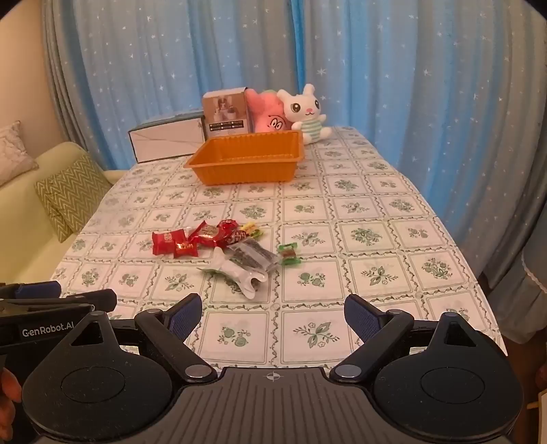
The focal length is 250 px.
Comparing pixel (x=170, y=190) and pixel (x=113, y=264), the more distant object is pixel (x=170, y=190).
The camera is separated from pixel (x=382, y=265) by 37 cm.
Seen from the camera, pixel (x=65, y=184) lies at a depth of 101 cm.
Straight-line distance, pixel (x=382, y=265) to pixel (x=129, y=70): 139 cm.
Pixel (x=93, y=144) appears at a camera distance of 127 cm.
